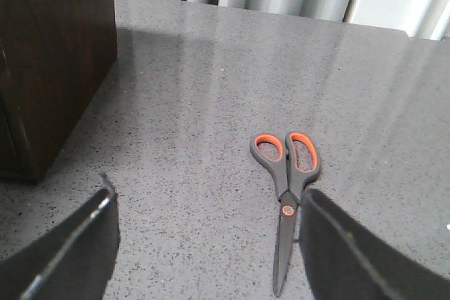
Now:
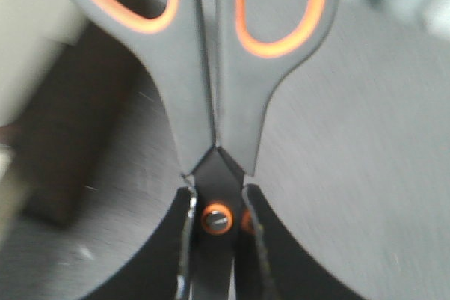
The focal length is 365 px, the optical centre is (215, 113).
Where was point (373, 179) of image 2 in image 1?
[343, 115]
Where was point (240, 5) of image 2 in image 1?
moved
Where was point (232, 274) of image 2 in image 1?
on the gripper
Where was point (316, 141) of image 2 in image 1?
[282, 95]
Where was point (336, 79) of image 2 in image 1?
[287, 57]
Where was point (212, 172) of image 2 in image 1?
moved
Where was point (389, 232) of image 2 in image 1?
[373, 148]
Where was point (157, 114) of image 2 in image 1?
[127, 91]
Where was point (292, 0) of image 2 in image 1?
[234, 16]
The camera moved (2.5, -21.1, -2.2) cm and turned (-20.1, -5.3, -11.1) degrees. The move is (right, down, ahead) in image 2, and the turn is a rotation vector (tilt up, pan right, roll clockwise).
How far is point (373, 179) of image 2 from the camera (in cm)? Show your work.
Same point in image 1: (343, 115)
Lens distortion: small
With the camera's turn undone = (343, 115) rotated by (20.1, 5.3, 11.1) degrees = (400, 11)
Disparity in y = 11 - 179 = -168 px
Pixels from centre = 11 - 113 = -102 px
Depth = (focal length * move down - pixels from centre * move ahead) / disparity = (365 * (-21.1) - (-102) * (-2.2)) / (-168) = (-7701.5 - 224.4) / (-168) = -7925.9 / (-168) = 47.2 cm
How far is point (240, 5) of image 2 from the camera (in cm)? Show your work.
Same point in image 1: it moved, so can't triangulate
Depth by eye: about 9.5 cm
